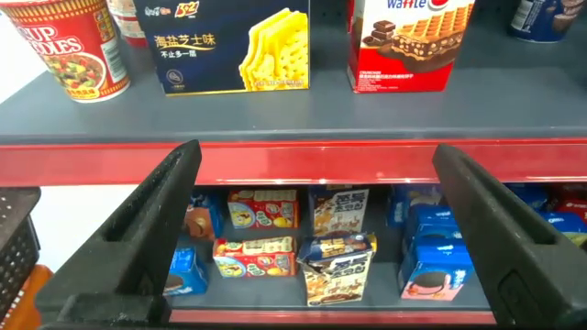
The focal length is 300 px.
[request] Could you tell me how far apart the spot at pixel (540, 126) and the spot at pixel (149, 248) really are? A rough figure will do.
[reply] 34 centimetres
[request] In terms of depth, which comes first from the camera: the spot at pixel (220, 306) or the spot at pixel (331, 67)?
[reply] The spot at pixel (331, 67)
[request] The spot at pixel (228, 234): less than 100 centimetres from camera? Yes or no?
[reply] Yes
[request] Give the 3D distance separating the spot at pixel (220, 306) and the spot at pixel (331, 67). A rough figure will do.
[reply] 47 centimetres
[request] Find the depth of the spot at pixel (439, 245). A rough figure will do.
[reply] 51 centimetres
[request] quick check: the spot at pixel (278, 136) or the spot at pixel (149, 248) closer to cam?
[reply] The spot at pixel (149, 248)
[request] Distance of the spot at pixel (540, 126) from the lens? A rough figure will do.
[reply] 28 centimetres
